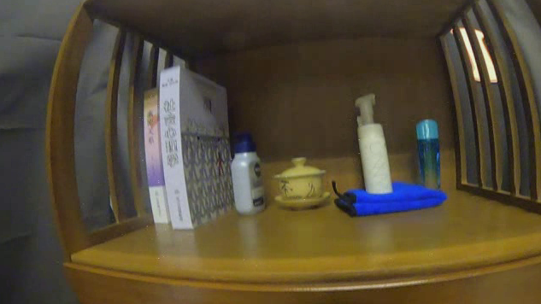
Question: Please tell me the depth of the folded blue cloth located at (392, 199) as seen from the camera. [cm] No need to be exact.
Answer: roughly 33 cm

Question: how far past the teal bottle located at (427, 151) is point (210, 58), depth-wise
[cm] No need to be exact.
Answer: roughly 20 cm

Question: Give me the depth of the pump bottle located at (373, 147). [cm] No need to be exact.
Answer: roughly 42 cm

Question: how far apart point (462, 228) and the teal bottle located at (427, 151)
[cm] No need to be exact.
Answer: roughly 20 cm

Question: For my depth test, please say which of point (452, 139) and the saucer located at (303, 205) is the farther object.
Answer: point (452, 139)

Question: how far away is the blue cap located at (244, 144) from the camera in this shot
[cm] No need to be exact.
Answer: roughly 42 cm

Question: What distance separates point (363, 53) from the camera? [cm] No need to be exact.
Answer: roughly 51 cm

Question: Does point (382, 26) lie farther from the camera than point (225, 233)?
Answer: yes

